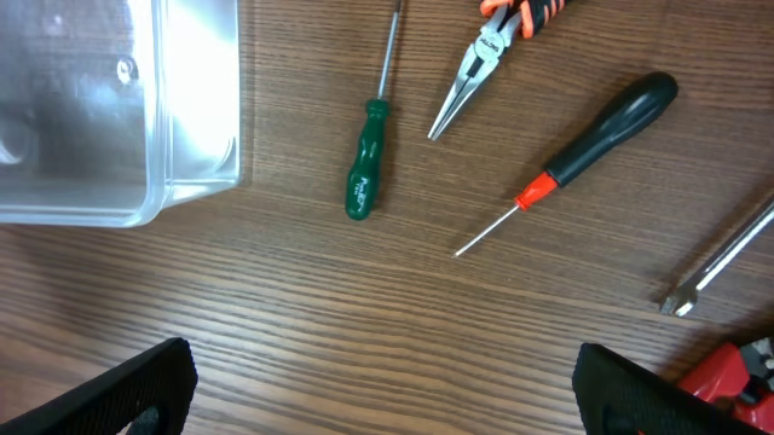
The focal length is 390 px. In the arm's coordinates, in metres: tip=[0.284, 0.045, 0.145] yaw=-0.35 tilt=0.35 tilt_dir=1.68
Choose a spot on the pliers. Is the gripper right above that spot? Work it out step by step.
Pliers: pixel (525, 17)
Where the gripper would land: (424, 241)
Error right in the image ≈ 0.052 m
Error up in the image ≈ 0.128 m
Image right, in the arm's axes = (cos(yaw), sin(yaw)) = (cos(-0.35), sin(-0.35)) = (0.939, -0.343)
Image up, in the arm's axes = (-sin(yaw), cos(yaw)) = (0.343, 0.939)
Move = error right * image right + error up * image up = 0.052 * (0.939, -0.343) + 0.128 * (0.343, 0.939) = (0.093, 0.102) m
New position = tip + move = (0.284, 0.045) + (0.093, 0.102) = (0.377, 0.147) m
Distance to move = sqrt(0.093^2 + 0.102^2) = 0.138 m
Lined up (within 0.02 m)? 0.138 >= 0.02, so no
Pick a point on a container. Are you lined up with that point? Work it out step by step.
Container: pixel (119, 67)
Where the gripper would land: (424, 241)
Error right in the image ≈ -0.219 m
Error up in the image ≈ 0.118 m
Image right, in the arm's axes = (cos(yaw), sin(yaw)) = (cos(-0.35), sin(-0.35)) = (0.939, -0.343)
Image up, in the arm's axes = (-sin(yaw), cos(yaw)) = (0.343, 0.939)
Move = error right * image right + error up * image up = -0.219 * (0.939, -0.343) + 0.118 * (0.343, 0.939) = (-0.165, 0.186) m
New position = tip + move = (0.284, 0.045) + (-0.165, 0.186) = (0.119, 0.231) m
Distance to move = sqrt((-0.165)^2 + 0.186^2) = 0.249 m
Lined up (within 0.02 m)? 0.249 >= 0.02, so no
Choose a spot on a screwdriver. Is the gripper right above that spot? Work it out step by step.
Screwdriver: pixel (641, 103)
Where the gripper would land: (424, 241)
Error right in the image ≈ 0.111 m
Error up in the image ≈ 0.080 m
Image right, in the arm's axes = (cos(yaw), sin(yaw)) = (cos(-0.35), sin(-0.35)) = (0.939, -0.343)
Image up, in the arm's axes = (-sin(yaw), cos(yaw)) = (0.343, 0.939)
Move = error right * image right + error up * image up = 0.111 * (0.939, -0.343) + 0.080 * (0.343, 0.939) = (0.132, 0.037) m
New position = tip + move = (0.284, 0.045) + (0.132, 0.037) = (0.416, 0.082) m
Distance to move = sqrt(0.132^2 + 0.037^2) = 0.137 m
Lined up (within 0.02 m)? 0.137 >= 0.02, so no
